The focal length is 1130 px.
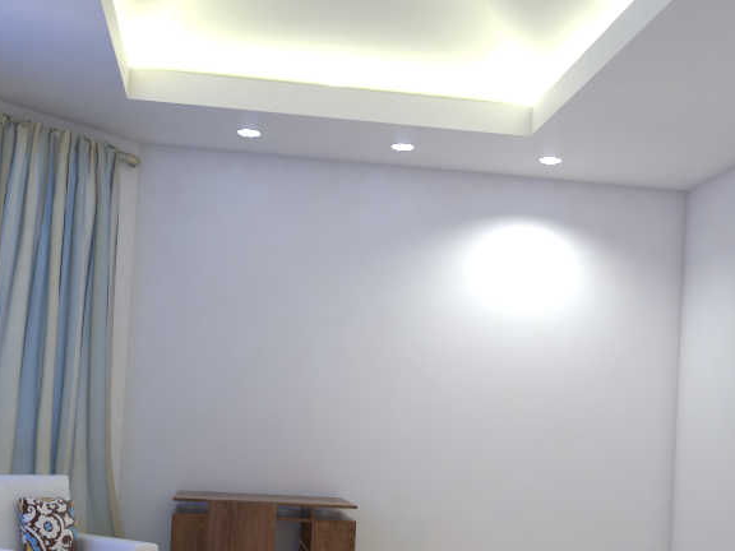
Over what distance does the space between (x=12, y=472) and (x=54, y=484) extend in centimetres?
86

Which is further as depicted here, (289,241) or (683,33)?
(289,241)

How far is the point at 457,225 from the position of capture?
21.5ft

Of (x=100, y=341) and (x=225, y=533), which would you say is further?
(x=100, y=341)

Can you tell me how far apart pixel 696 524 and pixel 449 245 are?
2093mm

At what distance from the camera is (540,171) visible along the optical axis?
21.3 ft

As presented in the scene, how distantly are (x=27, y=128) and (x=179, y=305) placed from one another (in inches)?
48.5

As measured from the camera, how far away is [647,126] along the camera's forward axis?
5.53 metres

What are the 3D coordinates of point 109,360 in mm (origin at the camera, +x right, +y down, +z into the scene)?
(-1379, 454, 6035)

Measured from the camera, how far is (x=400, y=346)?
641cm

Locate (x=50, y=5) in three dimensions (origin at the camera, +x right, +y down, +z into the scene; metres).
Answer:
(-1.20, -1.01, 4.43)

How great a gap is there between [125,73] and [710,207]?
10.7ft

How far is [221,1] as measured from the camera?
215 inches

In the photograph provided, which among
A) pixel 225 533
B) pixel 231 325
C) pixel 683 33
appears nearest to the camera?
pixel 683 33

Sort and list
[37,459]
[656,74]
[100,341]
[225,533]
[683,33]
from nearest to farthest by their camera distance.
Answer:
[683,33] < [656,74] < [225,533] < [37,459] < [100,341]

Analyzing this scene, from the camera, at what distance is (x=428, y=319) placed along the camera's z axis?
6455 mm

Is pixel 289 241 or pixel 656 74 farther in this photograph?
pixel 289 241

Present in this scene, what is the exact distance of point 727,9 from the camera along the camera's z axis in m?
4.09

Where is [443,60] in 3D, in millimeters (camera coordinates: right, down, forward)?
(376, -1053, 5744)

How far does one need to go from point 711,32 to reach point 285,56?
2.19m

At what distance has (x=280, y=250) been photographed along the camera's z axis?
6.40 m

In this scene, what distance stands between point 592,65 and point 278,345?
7.89 ft

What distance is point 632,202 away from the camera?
6.71 metres
